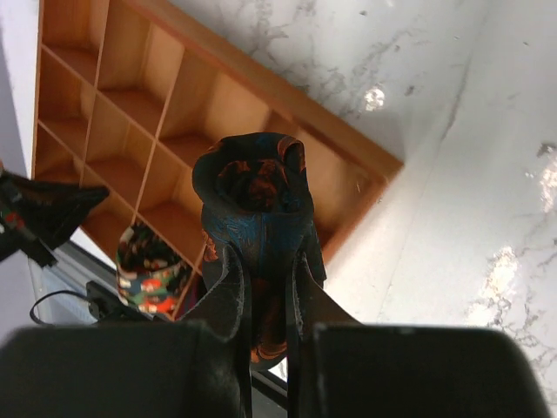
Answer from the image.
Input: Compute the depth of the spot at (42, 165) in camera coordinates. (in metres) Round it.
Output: Its depth is about 0.41 m.
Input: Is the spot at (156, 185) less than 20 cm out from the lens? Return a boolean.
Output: False
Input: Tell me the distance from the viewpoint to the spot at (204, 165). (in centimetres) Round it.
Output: 15 cm from the camera.
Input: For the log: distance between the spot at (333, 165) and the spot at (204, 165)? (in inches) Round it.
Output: Roughly 5 in.
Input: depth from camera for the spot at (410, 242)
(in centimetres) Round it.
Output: The depth is 25 cm.
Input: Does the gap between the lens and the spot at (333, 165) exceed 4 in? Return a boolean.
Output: True
